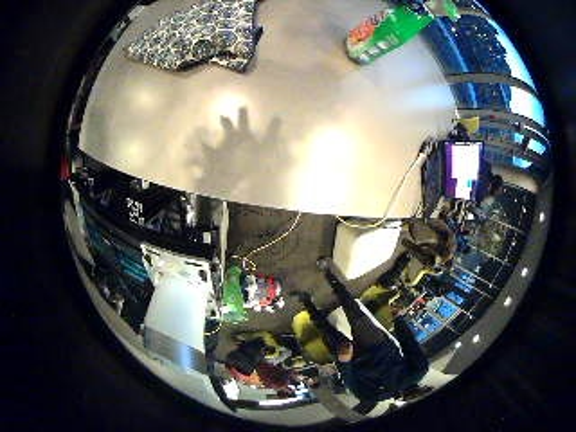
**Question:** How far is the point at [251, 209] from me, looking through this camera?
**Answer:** The depth is 89 centimetres.

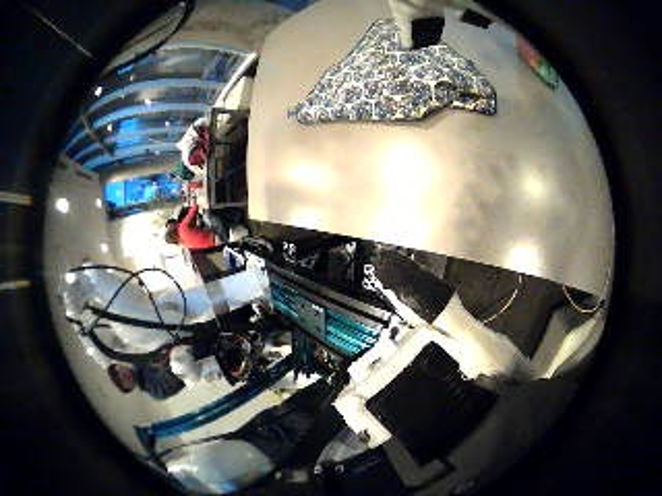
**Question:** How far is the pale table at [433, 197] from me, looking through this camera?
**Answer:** The depth is 19 centimetres.

